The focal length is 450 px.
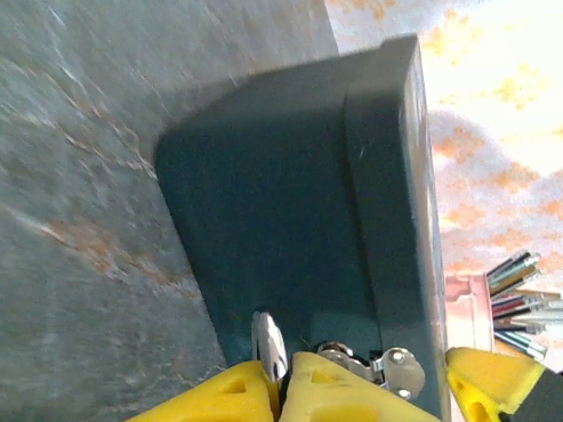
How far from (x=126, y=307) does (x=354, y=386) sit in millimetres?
69

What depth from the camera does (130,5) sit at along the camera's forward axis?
0.133 metres

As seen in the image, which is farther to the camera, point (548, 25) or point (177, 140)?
point (548, 25)

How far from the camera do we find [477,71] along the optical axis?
0.444 metres

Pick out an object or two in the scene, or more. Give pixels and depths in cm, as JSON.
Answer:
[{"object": "thin silver key", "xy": [266, 343], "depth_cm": 8.8}, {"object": "tiny metal padlock", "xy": [376, 367], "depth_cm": 13.9}]

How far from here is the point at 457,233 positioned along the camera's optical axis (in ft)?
2.188

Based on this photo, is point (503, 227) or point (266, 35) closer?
point (266, 35)

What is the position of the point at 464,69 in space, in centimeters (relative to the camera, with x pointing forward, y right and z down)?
(44.4, 18.0, -14.0)

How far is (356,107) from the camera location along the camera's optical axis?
112 millimetres

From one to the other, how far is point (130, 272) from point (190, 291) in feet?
0.098

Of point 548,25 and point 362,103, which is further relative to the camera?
point 548,25

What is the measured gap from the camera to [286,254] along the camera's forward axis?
13.5cm

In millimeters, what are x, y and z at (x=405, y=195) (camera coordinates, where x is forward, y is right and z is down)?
(114, 32, -4)

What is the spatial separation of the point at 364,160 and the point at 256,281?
5.5 centimetres

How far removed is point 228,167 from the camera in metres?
0.130

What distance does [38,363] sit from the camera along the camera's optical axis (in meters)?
0.093

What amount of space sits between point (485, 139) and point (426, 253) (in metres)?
0.445

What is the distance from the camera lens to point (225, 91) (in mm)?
187
